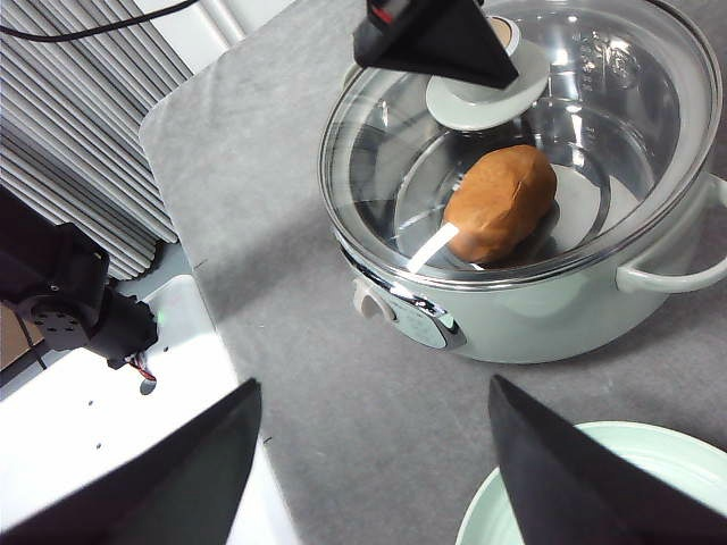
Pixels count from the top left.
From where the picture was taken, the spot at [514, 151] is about 14 inches away.
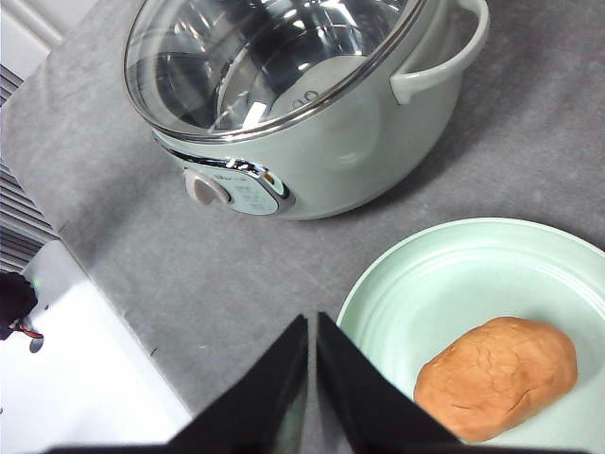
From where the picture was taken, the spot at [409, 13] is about 10 inches away.
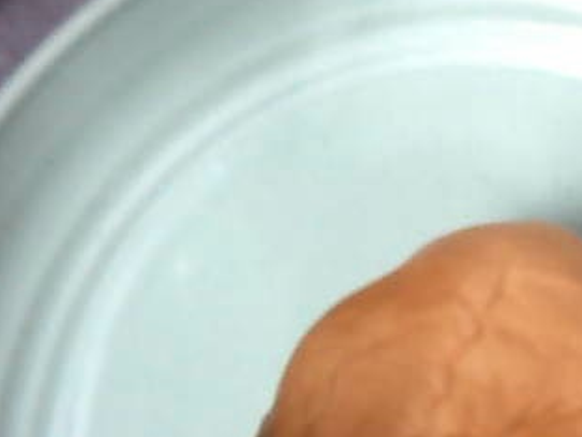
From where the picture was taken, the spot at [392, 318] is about 4 inches away.
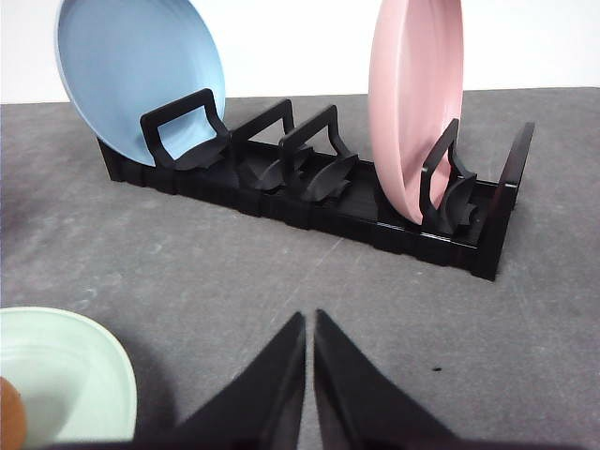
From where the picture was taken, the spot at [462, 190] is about 15 inches away.
